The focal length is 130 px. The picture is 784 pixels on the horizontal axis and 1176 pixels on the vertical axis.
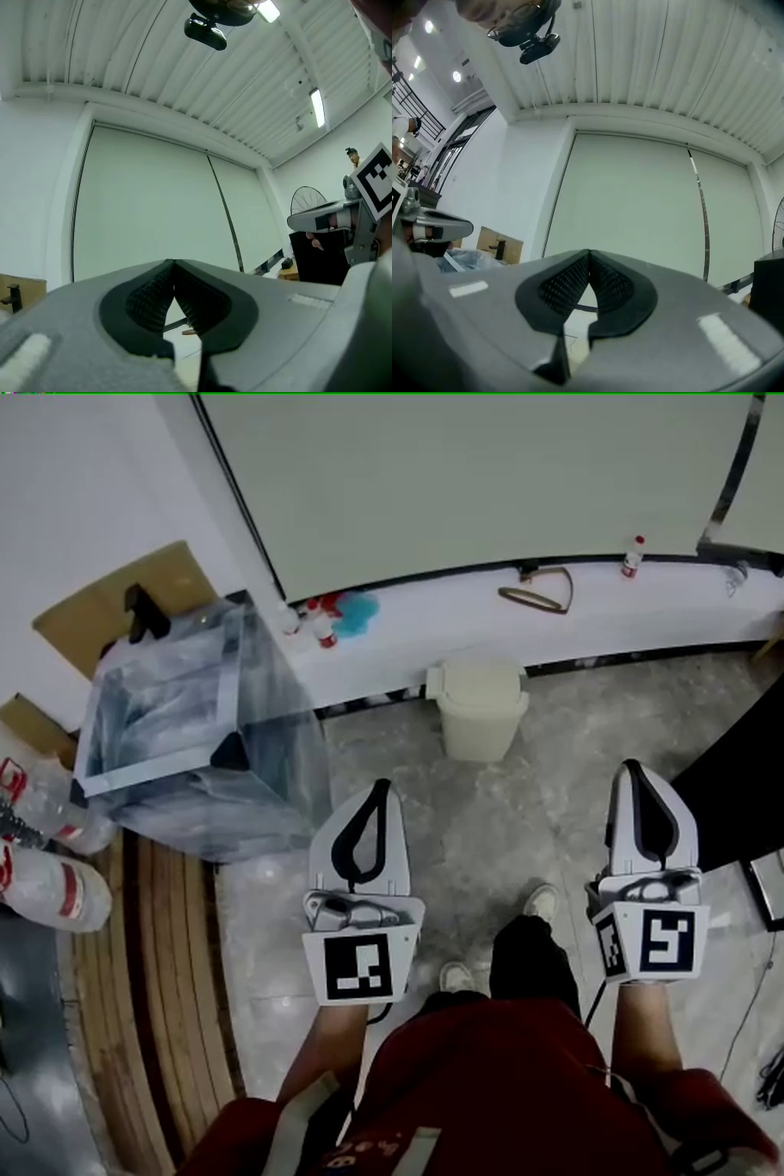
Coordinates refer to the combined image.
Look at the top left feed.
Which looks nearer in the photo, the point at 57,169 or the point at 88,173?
the point at 57,169

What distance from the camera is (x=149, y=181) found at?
1218mm

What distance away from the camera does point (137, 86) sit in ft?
3.816

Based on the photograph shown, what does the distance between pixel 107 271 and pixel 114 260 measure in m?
0.098

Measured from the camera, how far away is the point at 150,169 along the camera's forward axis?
1.280 m

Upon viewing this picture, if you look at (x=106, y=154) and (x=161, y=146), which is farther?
(x=161, y=146)

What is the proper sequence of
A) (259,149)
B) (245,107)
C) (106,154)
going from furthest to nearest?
(259,149) > (245,107) > (106,154)

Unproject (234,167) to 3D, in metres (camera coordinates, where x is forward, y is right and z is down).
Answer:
(2.522, 0.760, -0.547)

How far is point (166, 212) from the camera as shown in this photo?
1197 millimetres

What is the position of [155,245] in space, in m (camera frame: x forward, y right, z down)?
(0.999, -0.325, 0.412)

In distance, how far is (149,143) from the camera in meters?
1.435

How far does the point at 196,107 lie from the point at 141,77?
2.761ft

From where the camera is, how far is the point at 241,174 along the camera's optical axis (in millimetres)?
2573

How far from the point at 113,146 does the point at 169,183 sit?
0.722 metres

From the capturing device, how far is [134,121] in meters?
1.296

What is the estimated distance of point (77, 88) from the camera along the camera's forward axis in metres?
0.786

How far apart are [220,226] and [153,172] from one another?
101.5cm

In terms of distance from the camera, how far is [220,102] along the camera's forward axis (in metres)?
1.690

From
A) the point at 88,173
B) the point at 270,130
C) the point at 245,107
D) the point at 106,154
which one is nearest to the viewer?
the point at 88,173

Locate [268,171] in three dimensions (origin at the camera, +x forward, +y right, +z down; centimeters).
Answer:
(333.6, 196.0, -65.3)

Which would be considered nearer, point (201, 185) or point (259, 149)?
point (201, 185)

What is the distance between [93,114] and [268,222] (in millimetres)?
3270

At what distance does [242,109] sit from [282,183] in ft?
8.184
